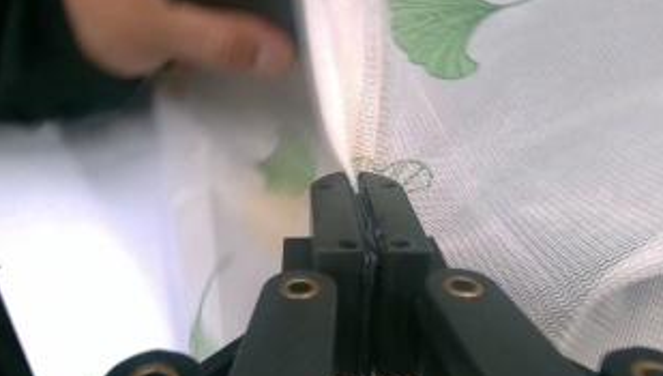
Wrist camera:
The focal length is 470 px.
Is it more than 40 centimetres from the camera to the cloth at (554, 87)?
no
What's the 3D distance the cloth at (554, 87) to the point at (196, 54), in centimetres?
13.5 centimetres
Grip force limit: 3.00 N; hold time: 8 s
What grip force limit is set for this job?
3.00 N
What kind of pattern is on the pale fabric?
Green fan-shaped leaves
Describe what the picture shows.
A black two-fingered gripper is pinching pale mesh fabric decorated with green leaves, while a person's hand appears at the upper left.
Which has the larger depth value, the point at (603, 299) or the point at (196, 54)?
the point at (196, 54)
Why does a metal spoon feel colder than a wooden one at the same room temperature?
Metal conducts heat away from your hand faster than wood does.
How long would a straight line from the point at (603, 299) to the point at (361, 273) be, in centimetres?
8.6 centimetres
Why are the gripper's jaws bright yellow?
They aren't yellow; they're black.
